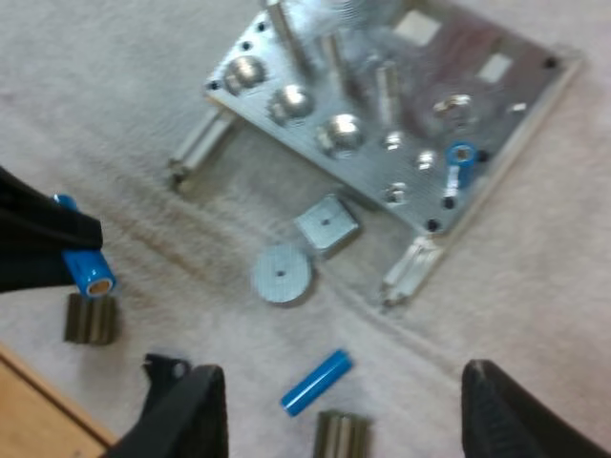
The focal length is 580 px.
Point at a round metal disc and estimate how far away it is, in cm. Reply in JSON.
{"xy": [283, 269], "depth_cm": 47.8}
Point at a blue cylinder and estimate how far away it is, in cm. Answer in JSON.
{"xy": [338, 363], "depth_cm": 46.3}
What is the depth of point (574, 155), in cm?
49.3
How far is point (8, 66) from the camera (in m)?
0.615
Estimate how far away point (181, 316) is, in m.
0.511
